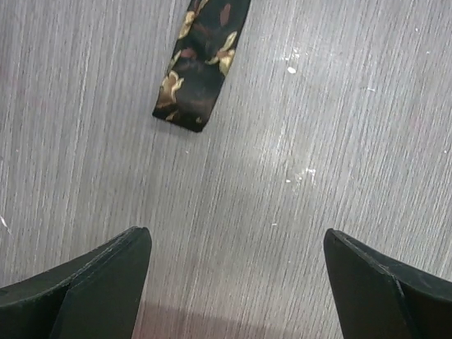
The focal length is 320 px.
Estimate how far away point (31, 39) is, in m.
0.220
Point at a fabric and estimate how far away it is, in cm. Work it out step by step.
Position in the image: (204, 53)
Opposite edges: (174, 48), (229, 67)
Size in pixels = sqrt((229 - 174)^2 + (67 - 48)^2) = 58 px
Real size: about 3.7 cm
Depth = focal length * real size / size in pixels = 320 * 3.7 / 58 = 20.4 cm
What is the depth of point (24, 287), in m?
0.081
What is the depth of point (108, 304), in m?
0.104
